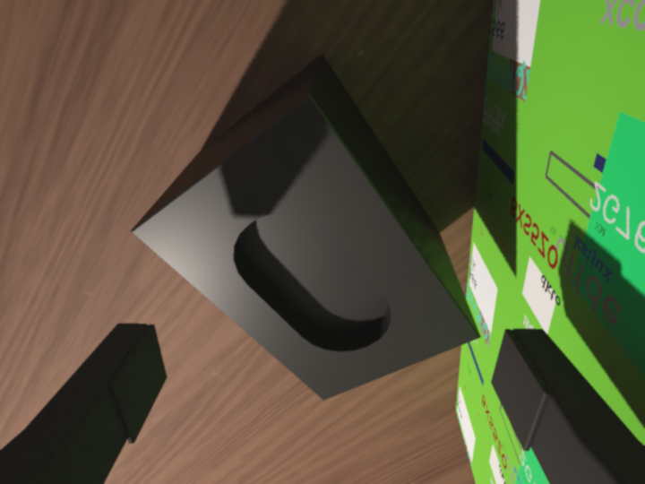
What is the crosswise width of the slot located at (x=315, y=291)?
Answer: 31 mm.
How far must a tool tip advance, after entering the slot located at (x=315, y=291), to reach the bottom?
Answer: 7 mm.
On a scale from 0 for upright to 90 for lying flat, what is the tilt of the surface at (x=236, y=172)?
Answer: 90 degrees.
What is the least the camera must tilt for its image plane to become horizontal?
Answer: 34 degrees.
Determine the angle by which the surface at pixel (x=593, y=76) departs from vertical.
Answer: 0 degrees.
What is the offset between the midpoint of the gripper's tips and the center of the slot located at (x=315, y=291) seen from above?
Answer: 5 mm.
